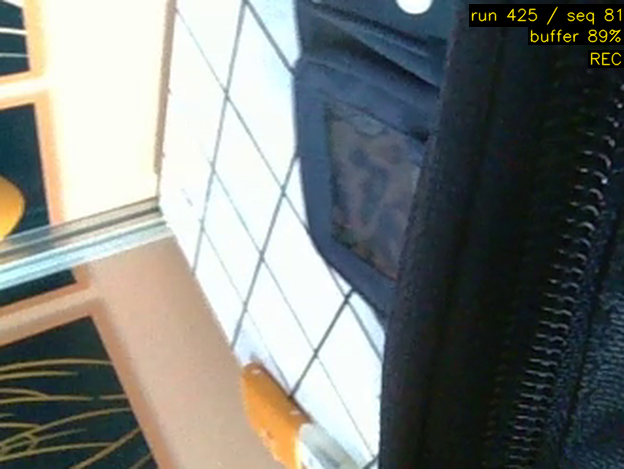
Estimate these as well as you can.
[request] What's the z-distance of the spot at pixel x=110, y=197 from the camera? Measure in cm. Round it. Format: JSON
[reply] {"estimate_cm": 91}
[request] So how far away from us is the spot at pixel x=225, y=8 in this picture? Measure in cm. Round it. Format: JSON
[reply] {"estimate_cm": 57}
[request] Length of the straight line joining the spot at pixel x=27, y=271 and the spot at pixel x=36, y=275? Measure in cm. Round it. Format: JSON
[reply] {"estimate_cm": 1}
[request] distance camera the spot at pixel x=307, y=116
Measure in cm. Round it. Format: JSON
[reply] {"estimate_cm": 37}
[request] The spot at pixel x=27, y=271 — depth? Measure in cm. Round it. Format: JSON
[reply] {"estimate_cm": 90}
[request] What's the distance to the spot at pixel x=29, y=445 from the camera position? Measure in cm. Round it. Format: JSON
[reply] {"estimate_cm": 81}
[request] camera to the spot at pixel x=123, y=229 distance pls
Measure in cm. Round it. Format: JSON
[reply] {"estimate_cm": 95}
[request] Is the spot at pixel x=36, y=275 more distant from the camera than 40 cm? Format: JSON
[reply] {"estimate": true}
